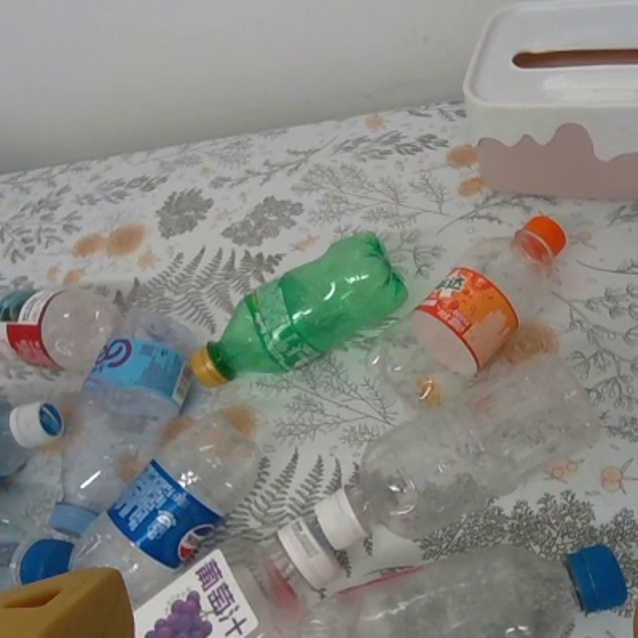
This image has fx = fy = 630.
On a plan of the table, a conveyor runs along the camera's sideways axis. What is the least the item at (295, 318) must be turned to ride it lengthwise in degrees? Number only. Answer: 21
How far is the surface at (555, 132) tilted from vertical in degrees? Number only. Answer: 3
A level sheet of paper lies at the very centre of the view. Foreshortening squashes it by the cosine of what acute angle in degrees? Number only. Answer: 41
